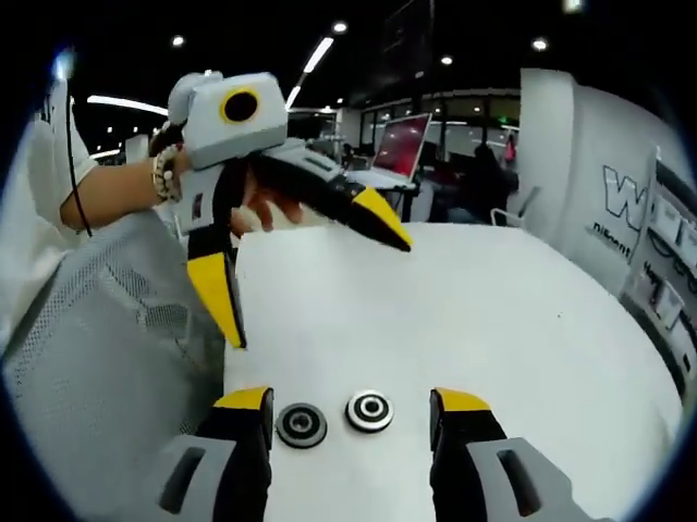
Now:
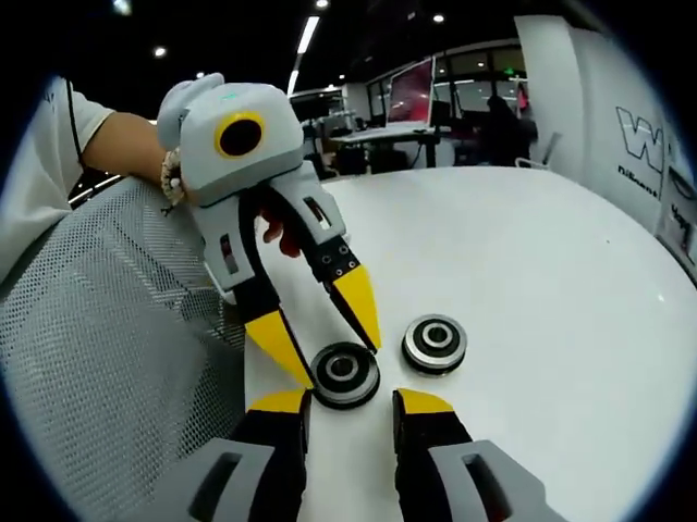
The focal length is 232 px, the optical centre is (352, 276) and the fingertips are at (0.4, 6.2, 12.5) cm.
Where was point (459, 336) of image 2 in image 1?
[389, 409]
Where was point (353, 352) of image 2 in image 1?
[309, 412]
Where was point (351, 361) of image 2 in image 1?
[307, 419]
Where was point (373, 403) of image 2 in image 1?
[322, 448]
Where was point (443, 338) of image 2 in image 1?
[376, 409]
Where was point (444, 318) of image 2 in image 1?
[380, 393]
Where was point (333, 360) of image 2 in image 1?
[295, 416]
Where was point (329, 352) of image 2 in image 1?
[292, 409]
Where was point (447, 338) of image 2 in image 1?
[379, 410]
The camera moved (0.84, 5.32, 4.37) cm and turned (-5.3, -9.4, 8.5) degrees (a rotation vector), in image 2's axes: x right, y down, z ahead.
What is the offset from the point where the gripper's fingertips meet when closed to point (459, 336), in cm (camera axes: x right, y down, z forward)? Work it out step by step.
In image 1: (389, 409)
Lens distortion: too large to triangulate
Estimated depth ≈ 13.2 cm
Right of the camera ≈ 6.8 cm
Down from the camera ≈ 3.8 cm
From the fingertips = (right, down, depth) - fingertips = (6.8, 3.8, 13.2) - (0.4, 6.2, 12.5) = (6.4, -2.4, 0.7) cm
Would the fingertips close on that exact spot? no
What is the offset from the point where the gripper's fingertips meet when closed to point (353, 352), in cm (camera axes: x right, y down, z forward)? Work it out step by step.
In image 1: (309, 412)
Lens distortion: too large to triangulate
Estimated depth ≈ 13.8 cm
Right of the camera ≈ 0.1 cm
Down from the camera ≈ 4.7 cm
From the fingertips = (right, down, depth) - fingertips = (0.1, 4.7, 13.8) - (0.4, 6.2, 12.5) = (-0.3, -1.5, 1.3) cm
Would the fingertips close on that exact spot? maybe
